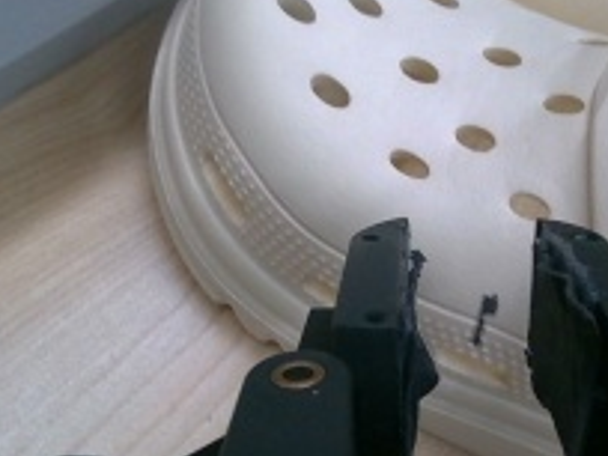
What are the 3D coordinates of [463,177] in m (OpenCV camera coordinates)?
(0.034, -0.011, 0.135)

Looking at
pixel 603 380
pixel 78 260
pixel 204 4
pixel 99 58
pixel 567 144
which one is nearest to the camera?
pixel 603 380

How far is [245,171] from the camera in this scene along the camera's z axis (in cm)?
15.1

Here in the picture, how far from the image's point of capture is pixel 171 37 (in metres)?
0.18

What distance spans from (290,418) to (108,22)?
0.585 ft

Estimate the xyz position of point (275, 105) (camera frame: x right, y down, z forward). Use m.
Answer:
(-0.006, -0.027, 0.146)

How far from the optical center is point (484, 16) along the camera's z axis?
0.516ft

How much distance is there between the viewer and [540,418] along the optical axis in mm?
136

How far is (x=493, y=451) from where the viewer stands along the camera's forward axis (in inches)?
6.54

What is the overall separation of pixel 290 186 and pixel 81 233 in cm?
7.4

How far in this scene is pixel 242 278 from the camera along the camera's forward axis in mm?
167

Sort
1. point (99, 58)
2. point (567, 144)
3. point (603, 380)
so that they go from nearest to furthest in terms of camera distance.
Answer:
1. point (603, 380)
2. point (567, 144)
3. point (99, 58)

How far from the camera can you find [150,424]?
0.17 metres

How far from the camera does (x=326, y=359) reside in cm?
7.5

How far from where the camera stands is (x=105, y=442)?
163 mm

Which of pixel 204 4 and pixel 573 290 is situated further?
pixel 204 4

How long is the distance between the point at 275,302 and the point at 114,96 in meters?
0.09

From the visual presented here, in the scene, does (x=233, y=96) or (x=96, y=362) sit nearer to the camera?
(x=233, y=96)

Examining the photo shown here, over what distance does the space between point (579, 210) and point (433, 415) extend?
0.07 m

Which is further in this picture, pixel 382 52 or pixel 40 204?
pixel 40 204

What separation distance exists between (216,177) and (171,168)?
0.056 feet

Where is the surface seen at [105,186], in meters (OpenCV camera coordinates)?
(-0.055, -0.011, 0.193)

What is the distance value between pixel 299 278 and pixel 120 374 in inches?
2.17
